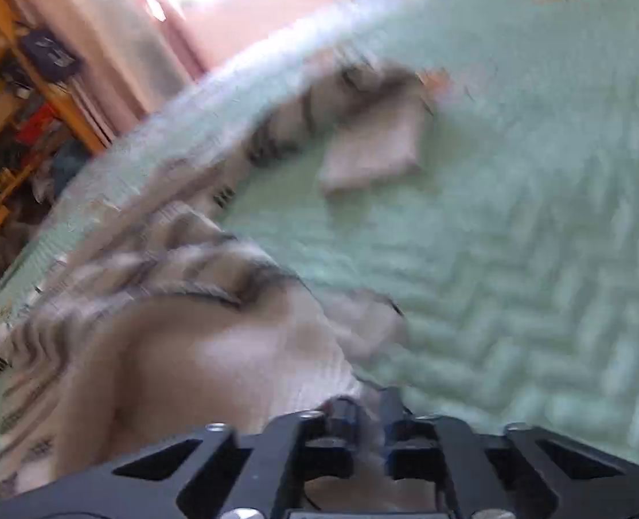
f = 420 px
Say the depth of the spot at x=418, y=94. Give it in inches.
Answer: around 13.1in
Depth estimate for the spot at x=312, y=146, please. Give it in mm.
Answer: around 406mm
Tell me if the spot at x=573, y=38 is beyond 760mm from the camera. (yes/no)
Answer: no
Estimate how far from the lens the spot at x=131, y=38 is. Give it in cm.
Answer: around 207.0cm
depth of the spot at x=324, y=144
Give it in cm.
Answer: around 40.0cm
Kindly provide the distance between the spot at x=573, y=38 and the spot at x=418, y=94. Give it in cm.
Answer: around 22.5cm
